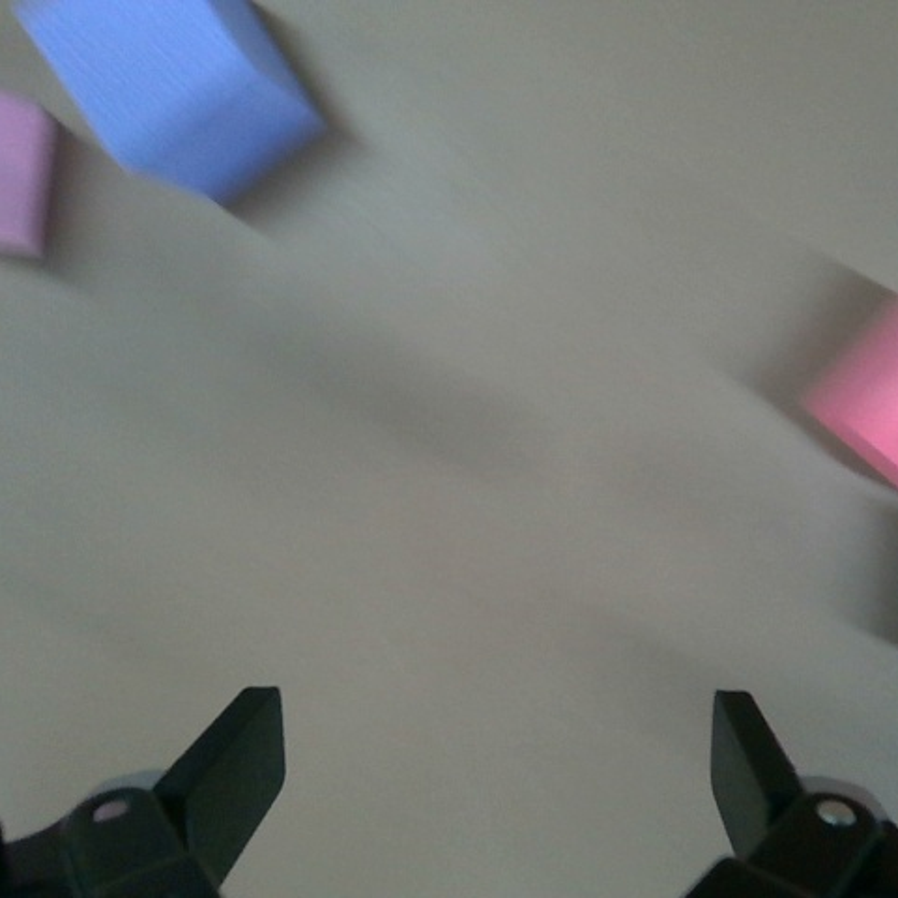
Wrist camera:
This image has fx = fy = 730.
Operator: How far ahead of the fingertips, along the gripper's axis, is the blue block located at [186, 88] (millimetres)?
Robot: 101 mm.
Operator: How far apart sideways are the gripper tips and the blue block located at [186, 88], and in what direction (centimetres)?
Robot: Left: 11.3 cm.
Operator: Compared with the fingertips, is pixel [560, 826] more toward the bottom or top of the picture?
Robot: Bottom.
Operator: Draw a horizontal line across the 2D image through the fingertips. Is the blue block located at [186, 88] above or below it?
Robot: Above.
